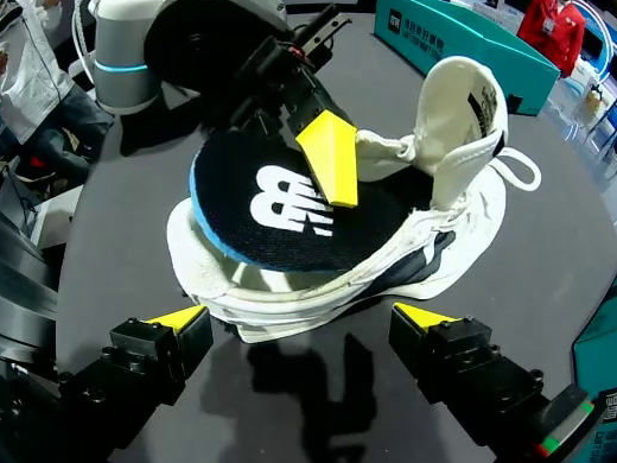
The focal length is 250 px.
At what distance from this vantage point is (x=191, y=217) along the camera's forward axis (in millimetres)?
98

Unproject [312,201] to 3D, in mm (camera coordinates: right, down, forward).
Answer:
(2, -13, 111)

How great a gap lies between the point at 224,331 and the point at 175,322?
11.4cm

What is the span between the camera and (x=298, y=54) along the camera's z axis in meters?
0.117

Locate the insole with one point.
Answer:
(273, 213)

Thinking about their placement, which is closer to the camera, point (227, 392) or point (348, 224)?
point (348, 224)

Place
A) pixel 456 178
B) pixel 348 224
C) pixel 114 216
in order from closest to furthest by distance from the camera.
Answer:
pixel 456 178 < pixel 348 224 < pixel 114 216

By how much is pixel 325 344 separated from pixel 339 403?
5.1cm

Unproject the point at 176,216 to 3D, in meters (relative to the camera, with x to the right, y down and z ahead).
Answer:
(-0.056, -0.006, 0.097)

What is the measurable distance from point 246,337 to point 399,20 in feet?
2.005

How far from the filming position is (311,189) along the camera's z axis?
11.3 cm

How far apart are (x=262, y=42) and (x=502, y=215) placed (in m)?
0.242

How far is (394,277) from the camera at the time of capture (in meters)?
0.136

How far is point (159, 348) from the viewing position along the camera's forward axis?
6.3cm

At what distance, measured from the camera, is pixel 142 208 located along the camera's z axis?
0.248 meters

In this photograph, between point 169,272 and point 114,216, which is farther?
point 114,216

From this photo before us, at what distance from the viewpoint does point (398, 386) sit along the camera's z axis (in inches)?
6.55

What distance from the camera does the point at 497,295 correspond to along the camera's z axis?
0.195 m
